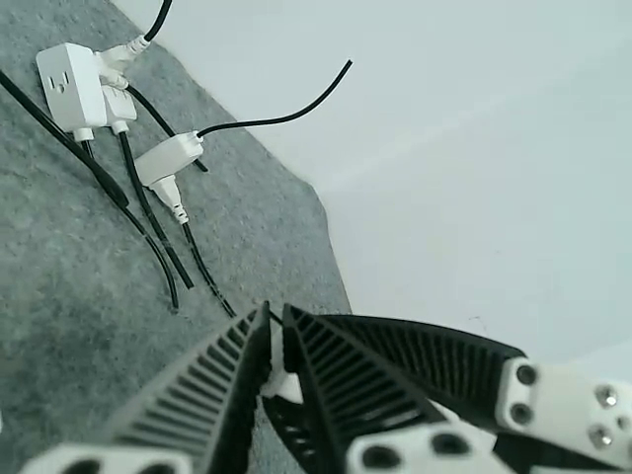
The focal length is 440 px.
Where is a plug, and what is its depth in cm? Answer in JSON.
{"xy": [66, 66], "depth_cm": 26.7}
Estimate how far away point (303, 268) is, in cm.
59.1
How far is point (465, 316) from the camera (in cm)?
66.6
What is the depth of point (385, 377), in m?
0.09
